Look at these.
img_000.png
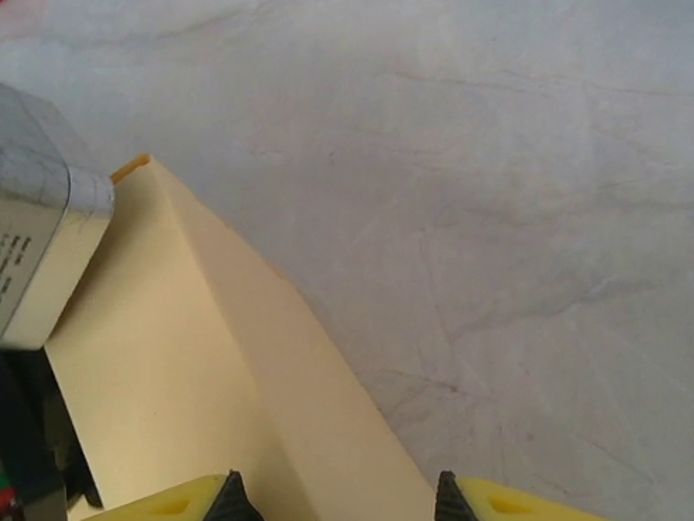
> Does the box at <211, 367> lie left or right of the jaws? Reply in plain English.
Compared with the jaws, the box at <211, 367> is off to the left.
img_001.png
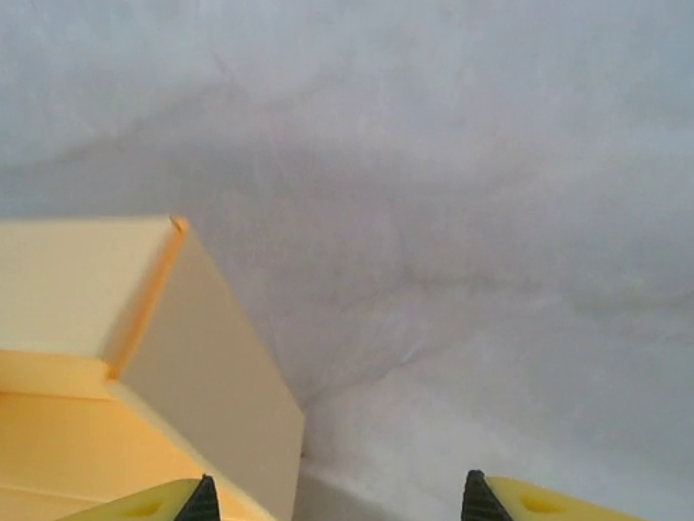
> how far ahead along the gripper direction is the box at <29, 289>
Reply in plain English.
The box at <29, 289> lies ahead of the gripper tips, along the gripper axis, by 3.9 centimeters.
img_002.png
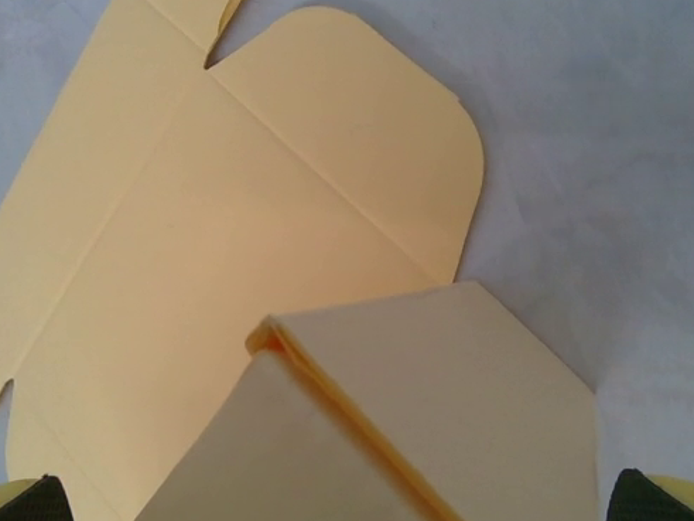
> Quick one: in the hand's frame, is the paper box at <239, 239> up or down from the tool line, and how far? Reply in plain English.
Looking through the wrist camera, the vertical separation between the gripper's forward line and the paper box at <239, 239> is 1.3 centimeters up.
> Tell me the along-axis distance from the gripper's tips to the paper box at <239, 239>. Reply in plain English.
Only counting the approach direction, the paper box at <239, 239> is forward of the fingertip plane by 9.4 centimeters.
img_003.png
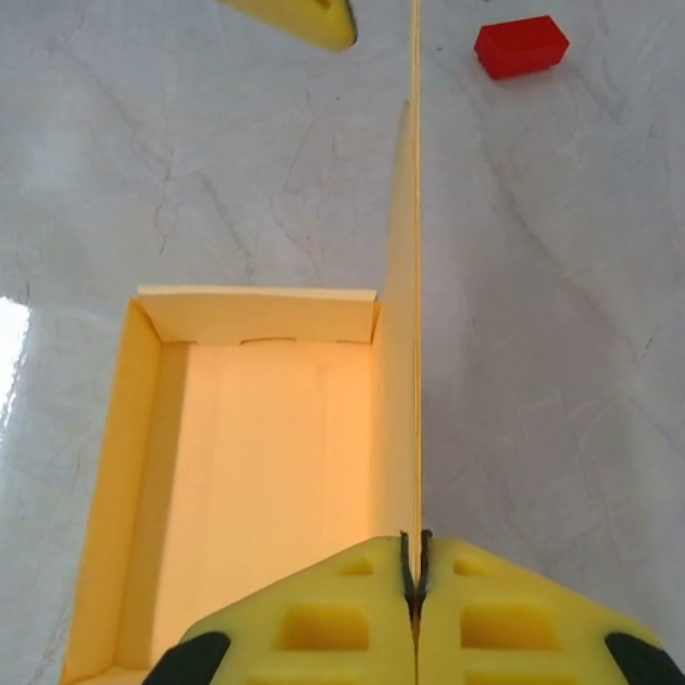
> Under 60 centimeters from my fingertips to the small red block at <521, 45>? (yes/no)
Yes
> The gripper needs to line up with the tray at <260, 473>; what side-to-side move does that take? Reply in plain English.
For the fingers to line up with the tray at <260, 473>, the hand should shift 6.9 centimeters to the left.
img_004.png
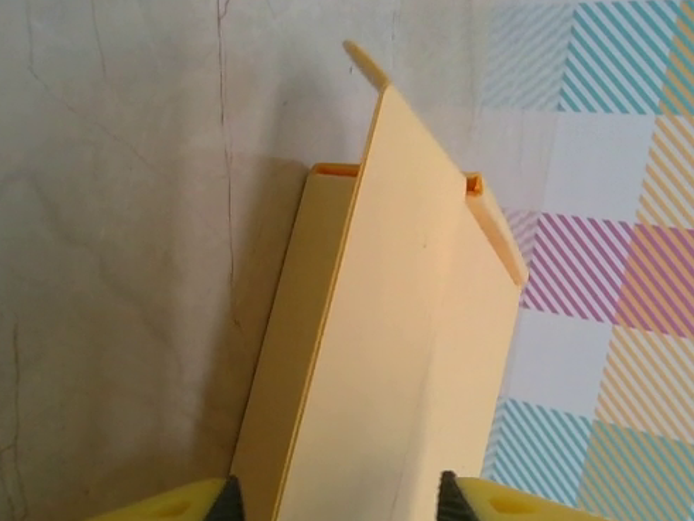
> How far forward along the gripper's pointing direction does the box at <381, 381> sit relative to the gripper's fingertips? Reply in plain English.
The approach-axis offset between the TCP and the box at <381, 381> is 1.1 centimeters.
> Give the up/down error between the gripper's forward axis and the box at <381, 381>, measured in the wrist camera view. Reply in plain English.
The vertical component of the box at <381, 381>'s offset from the gripper axis, in the wrist image, is 1.8 centimeters up.
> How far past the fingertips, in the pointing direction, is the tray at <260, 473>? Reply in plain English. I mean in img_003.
Looking down the gripper's axis, the fingertips are behind the tray at <260, 473> by 14.5 centimeters.
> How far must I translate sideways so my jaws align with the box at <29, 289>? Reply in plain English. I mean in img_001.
The side-to-side move that centers the gripper on the box at <29, 289> is 6.6 centimeters to the left.
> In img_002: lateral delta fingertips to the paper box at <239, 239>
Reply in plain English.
Centering the tool tip on the paper box at <239, 239> calls for a sideways translation of 3.0 centimeters to the left.
